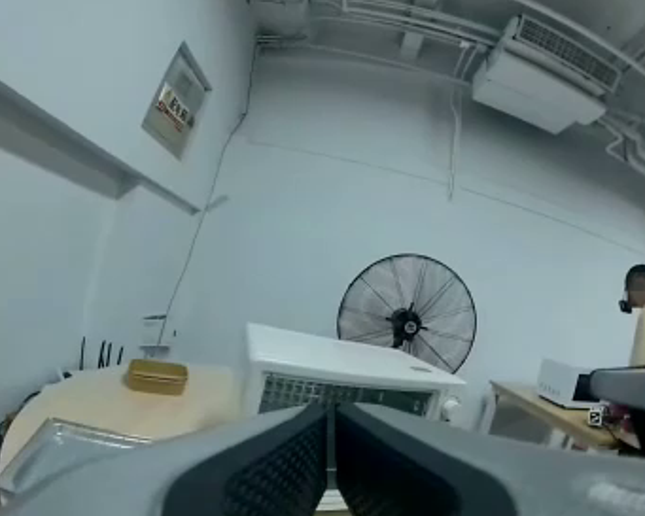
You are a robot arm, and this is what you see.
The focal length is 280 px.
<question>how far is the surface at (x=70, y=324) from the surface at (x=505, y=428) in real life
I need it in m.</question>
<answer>2.84</answer>
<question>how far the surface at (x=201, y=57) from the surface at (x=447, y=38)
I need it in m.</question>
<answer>1.76</answer>
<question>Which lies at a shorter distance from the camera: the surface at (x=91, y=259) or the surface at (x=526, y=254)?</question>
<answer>surface at (x=91, y=259)</answer>
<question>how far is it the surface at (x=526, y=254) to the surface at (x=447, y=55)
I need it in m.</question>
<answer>1.87</answer>
